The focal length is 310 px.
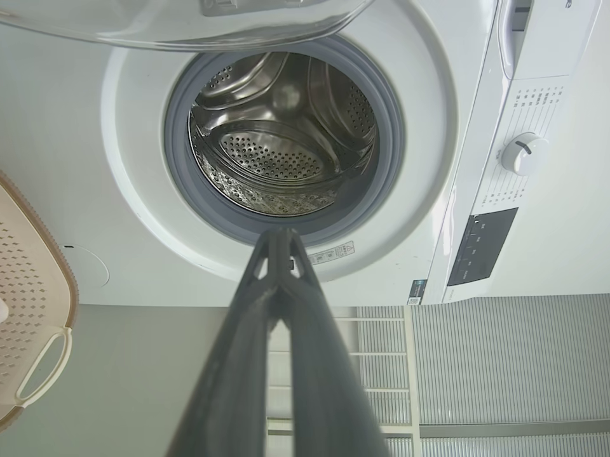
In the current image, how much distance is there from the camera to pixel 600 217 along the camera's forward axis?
0.549m

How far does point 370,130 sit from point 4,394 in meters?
0.608

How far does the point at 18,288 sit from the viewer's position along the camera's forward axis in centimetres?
44.4

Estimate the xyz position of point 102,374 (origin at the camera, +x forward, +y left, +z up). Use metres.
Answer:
(0.742, 0.505, -0.366)

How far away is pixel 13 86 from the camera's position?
376 mm

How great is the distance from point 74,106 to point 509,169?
61.1cm

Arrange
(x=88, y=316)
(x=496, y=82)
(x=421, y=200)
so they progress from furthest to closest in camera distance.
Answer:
(x=88, y=316) > (x=421, y=200) > (x=496, y=82)

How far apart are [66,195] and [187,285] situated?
251 mm

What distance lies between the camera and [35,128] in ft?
1.344

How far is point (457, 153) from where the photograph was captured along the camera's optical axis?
43.4cm

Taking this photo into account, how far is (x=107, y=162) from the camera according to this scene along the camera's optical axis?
43.7cm

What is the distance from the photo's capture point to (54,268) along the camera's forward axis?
446 mm

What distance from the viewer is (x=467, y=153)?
0.436 m

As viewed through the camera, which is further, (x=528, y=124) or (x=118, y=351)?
(x=118, y=351)

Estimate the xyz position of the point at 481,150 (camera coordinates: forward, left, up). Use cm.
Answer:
(43.6, -24.2, 10.7)

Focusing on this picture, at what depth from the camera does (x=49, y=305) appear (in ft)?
1.507

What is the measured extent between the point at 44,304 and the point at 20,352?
0.243 ft

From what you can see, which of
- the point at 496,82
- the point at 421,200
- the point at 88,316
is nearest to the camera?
the point at 496,82

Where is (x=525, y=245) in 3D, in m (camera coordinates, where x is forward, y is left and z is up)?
(0.572, -0.391, -0.030)

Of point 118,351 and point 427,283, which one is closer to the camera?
point 427,283

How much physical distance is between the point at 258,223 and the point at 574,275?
637 mm

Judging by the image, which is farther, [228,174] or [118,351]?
[118,351]

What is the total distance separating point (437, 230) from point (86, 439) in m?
0.879
